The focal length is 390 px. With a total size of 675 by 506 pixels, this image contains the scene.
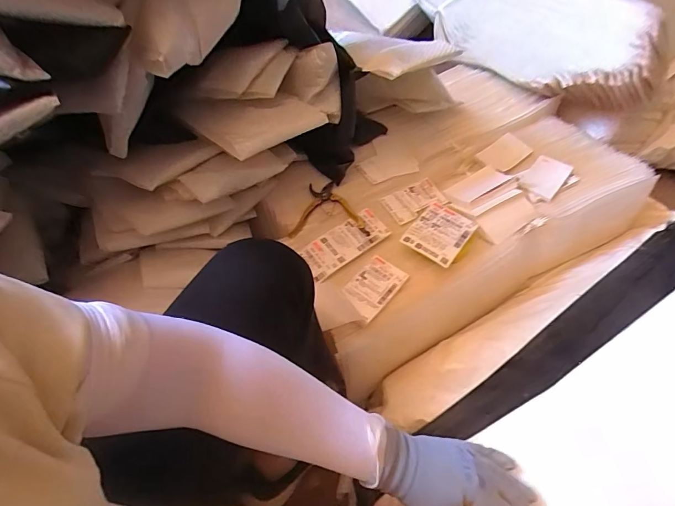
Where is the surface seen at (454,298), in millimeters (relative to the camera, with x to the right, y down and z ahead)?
(211, 81, 691)

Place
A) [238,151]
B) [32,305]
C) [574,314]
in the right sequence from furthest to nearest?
1. [574,314]
2. [238,151]
3. [32,305]

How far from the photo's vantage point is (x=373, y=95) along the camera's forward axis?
0.908m

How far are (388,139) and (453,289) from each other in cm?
42.3

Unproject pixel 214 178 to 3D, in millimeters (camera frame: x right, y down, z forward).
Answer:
(-203, -122, 634)

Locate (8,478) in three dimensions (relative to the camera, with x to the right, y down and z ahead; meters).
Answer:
(-0.145, 0.100, 0.170)

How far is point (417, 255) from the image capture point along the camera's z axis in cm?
74.4

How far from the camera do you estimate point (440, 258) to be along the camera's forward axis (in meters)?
0.688

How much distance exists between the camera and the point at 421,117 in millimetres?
938

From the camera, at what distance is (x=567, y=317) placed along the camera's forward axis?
650 millimetres

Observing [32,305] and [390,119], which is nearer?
[32,305]

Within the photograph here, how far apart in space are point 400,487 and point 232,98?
23.77 inches

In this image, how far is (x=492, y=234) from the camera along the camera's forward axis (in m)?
0.750

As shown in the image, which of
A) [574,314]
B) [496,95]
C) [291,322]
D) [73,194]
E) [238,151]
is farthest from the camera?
[496,95]

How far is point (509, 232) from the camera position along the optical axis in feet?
2.478

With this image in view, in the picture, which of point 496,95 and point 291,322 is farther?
point 496,95

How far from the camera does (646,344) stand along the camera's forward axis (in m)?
0.540

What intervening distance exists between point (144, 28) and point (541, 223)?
29.86 inches

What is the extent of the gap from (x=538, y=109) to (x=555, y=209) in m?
0.370

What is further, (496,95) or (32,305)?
(496,95)

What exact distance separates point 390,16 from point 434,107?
147.3 cm

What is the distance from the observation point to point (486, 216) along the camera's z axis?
0.768 metres

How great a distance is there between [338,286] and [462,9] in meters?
0.830
